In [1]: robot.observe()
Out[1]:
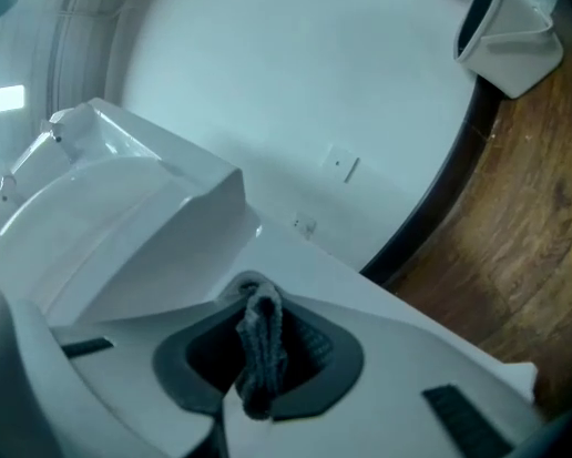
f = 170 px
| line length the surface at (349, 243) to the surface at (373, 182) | 0.224m |
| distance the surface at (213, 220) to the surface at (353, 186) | 0.497m |
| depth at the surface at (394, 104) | 0.351m |
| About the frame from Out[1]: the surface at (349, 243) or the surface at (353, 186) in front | The surface at (353, 186) |
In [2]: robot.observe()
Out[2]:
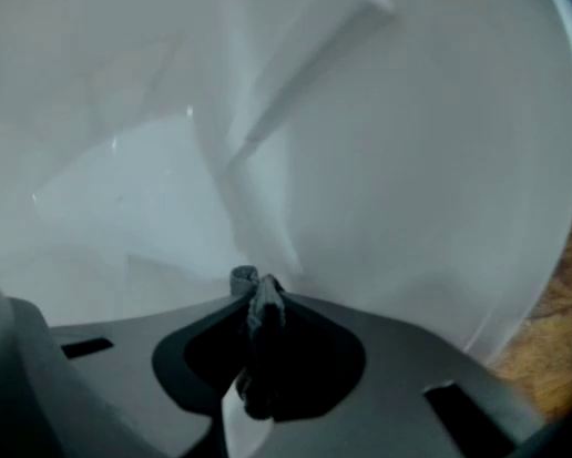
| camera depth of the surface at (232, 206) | 0.142m |
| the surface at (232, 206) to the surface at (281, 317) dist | 0.098m |
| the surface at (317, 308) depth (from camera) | 0.085m |
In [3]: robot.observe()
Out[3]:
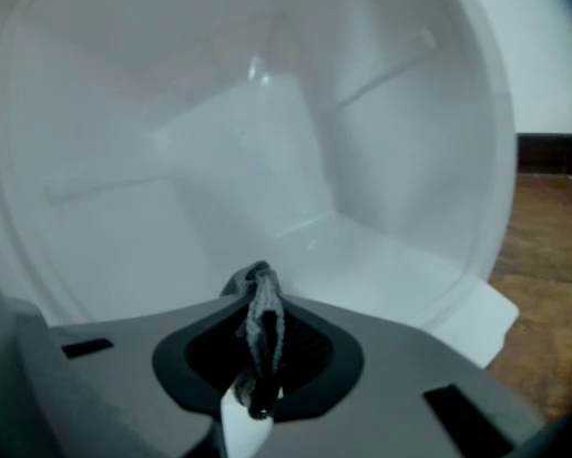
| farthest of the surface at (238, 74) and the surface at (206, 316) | The surface at (238, 74) |
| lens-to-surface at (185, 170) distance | 0.158m |
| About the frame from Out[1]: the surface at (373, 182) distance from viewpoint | 0.472m |
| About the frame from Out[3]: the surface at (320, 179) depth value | 0.199m |
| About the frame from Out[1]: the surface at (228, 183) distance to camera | 0.092m |
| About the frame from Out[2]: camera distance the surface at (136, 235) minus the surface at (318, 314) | 0.030m |
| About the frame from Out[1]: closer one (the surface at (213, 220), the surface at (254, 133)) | The surface at (213, 220) |
